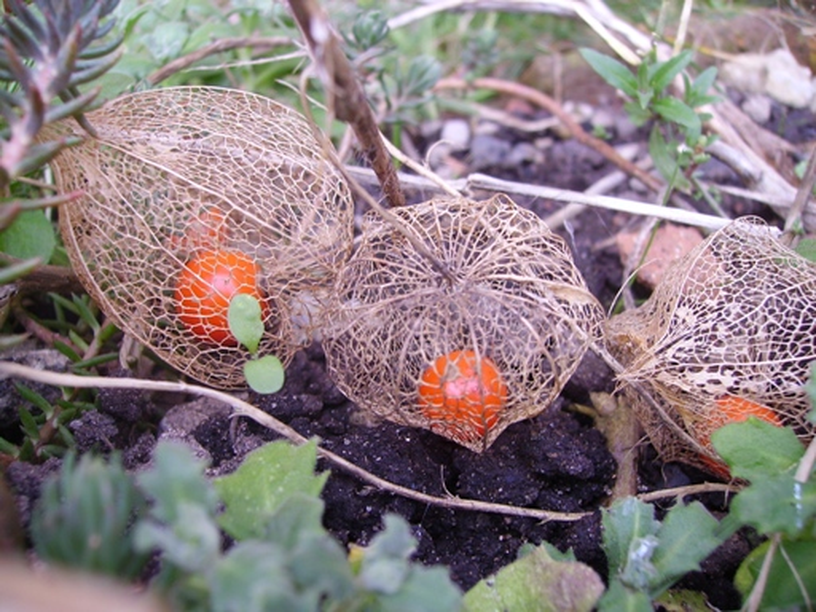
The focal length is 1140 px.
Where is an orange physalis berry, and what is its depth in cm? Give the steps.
Pixel: (462, 396)
Edges: (456, 351), (469, 442)
Apparent size = √((469 - 456)² + (442 - 351)²) = 92 px
Actual size ≈ 1.5 cm
Distance from the camera = focal length · actual size / apparent size = 1140 · 1.5 / 92 = 18.6 cm
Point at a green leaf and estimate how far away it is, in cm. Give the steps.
Pixel: (266, 486)
Edges: (220, 523), (316, 445)
Apparent size = √((316 - 220)² + (523 - 445)²) = 124 px
Actual size ≈ 1.9 cm
Distance from the camera = focal length · actual size / apparent size = 1140 · 1.9 / 124 = 17.5 cm
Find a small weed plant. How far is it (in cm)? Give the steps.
Pixel: (663, 109)
Edges: (592, 50), (698, 164)
Apparent size = √((698 - 592)² + (164 - 50)²) = 156 px
Actual size ≈ 3.4 cm
Distance from the camera = focal length · actual size / apparent size = 1140 · 3.4 / 156 = 24.8 cm
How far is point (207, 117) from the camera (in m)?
0.213
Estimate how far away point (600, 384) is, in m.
0.226
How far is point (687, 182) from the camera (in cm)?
25.8
